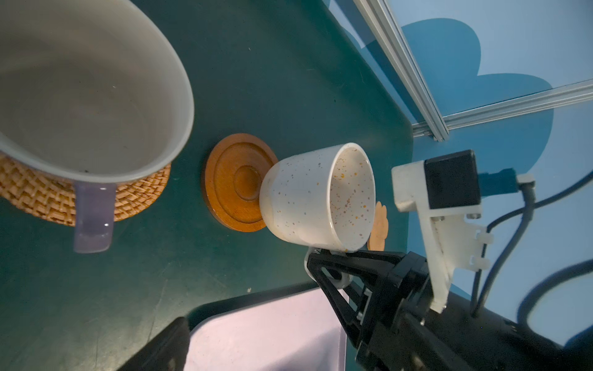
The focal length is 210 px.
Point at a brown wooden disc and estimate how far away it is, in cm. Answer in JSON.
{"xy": [241, 157], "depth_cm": 24.0}
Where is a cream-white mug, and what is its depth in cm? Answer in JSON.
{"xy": [97, 99], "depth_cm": 15.7}
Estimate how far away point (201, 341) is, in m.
0.216
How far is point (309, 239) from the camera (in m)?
0.177
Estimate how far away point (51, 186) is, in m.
0.141
